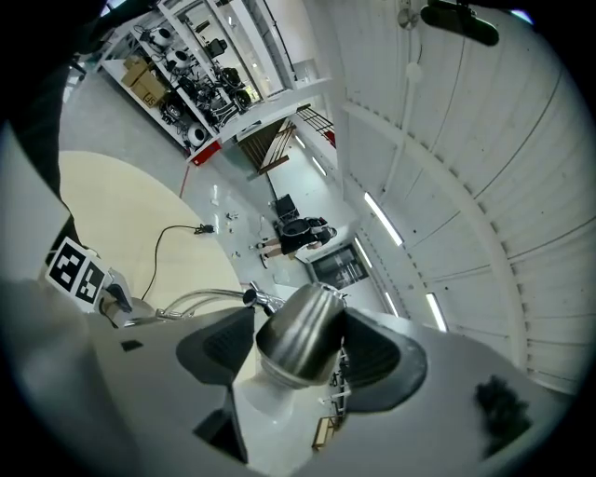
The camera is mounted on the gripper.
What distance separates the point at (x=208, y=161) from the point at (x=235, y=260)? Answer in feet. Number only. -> 6.5
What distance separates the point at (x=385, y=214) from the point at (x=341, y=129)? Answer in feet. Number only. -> 6.9
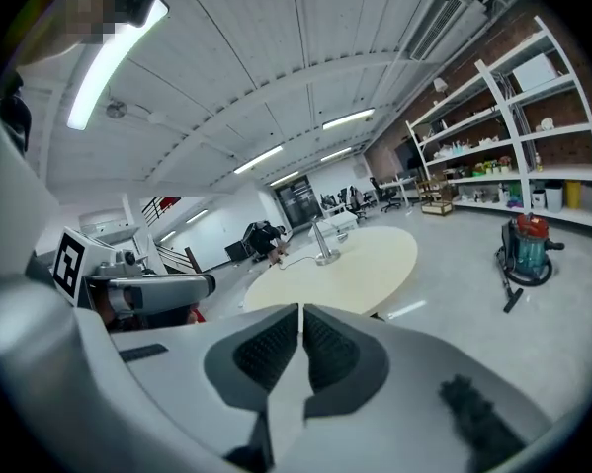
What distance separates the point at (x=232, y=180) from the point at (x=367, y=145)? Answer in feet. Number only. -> 17.2
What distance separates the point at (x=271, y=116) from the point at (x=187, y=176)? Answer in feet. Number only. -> 7.8
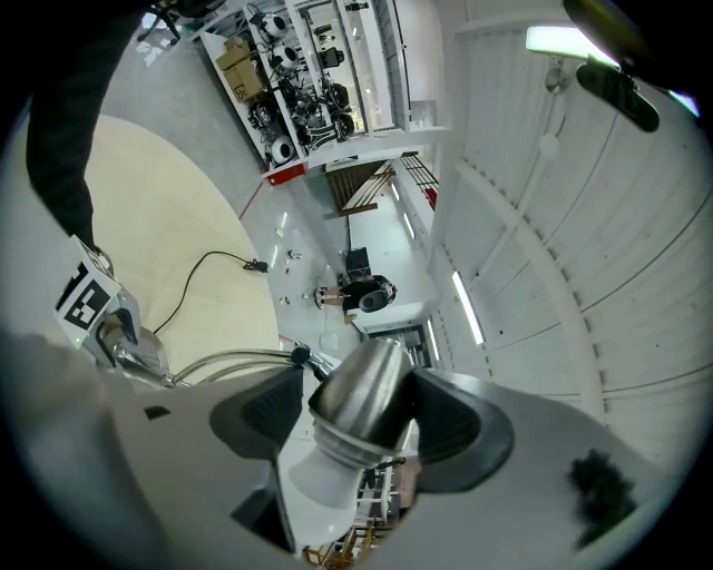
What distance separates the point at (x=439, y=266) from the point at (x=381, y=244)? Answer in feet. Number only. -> 6.3
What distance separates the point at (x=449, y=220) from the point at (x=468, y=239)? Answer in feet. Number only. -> 2.6
